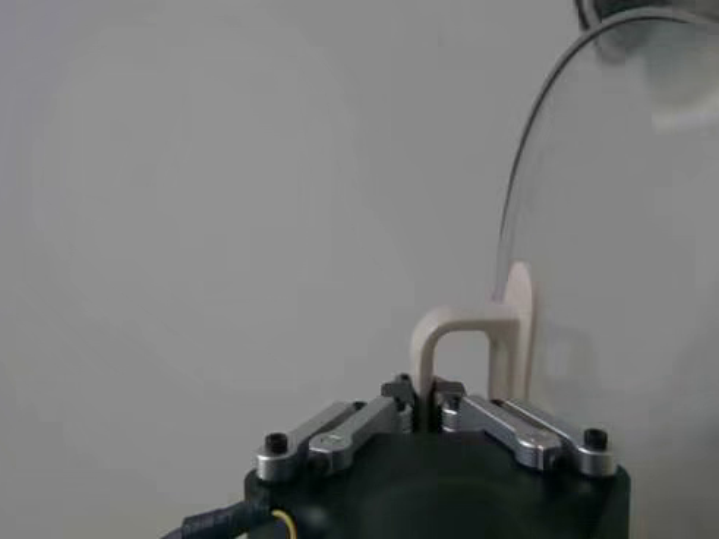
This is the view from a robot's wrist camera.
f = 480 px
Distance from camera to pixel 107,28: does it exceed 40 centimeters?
yes
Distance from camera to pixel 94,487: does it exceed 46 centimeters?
yes
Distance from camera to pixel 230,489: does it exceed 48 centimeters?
yes
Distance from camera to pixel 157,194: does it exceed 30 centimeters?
yes
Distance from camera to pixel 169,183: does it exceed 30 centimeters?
yes
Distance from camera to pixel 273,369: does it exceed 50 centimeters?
yes
